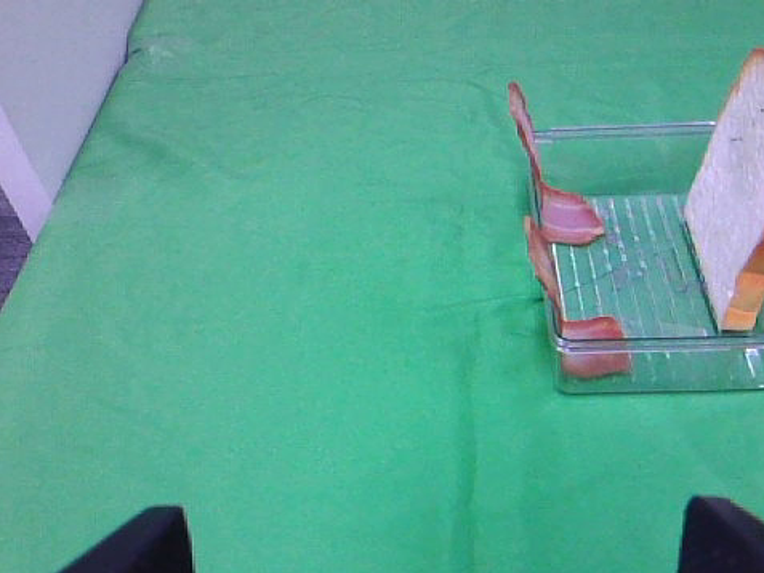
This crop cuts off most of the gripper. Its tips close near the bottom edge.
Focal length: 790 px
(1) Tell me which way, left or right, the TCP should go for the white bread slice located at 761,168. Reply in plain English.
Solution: To center on the white bread slice located at 761,168, the arm must translate right.
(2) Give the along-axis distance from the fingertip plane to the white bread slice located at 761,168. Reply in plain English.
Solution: The remaining forward travel before the fingers are even with the white bread slice located at 761,168 is 317 mm.
